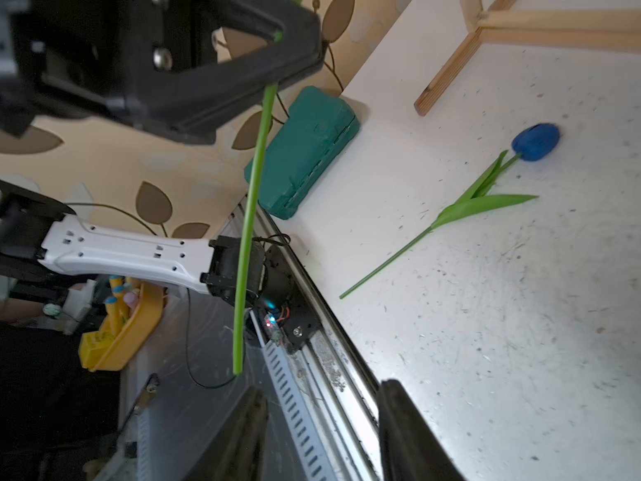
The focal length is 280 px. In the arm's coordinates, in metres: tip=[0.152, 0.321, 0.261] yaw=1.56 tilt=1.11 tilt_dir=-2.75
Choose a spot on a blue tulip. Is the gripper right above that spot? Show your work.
Blue tulip: pixel (534, 142)
Spot straight below the gripper: (481, 408)
Gap right in the image ≈ 0.117 m
Gap up in the image ≈ 0.235 m
Image right, in the arm's axes = (cos(yaw), sin(yaw)) = (cos(1.56), sin(1.56)) = (0.011, 1.000)
Image up, in the arm's axes = (-sin(yaw), cos(yaw)) = (-1.000, 0.011)
Move = gap right × image right + gap up × image up = 0.117 × (0.011, 1.000) + 0.235 × (-1.000, 0.011) = (-0.234, 0.120) m
Target = tip + move = (0.152, 0.321) + (-0.234, 0.120) = (-0.082, 0.441) m
Length of the move = √((-0.234)² + 0.120²) = 0.263 m
Lined up (within 0.02 m)? 0.263 ≥ 0.02, so no
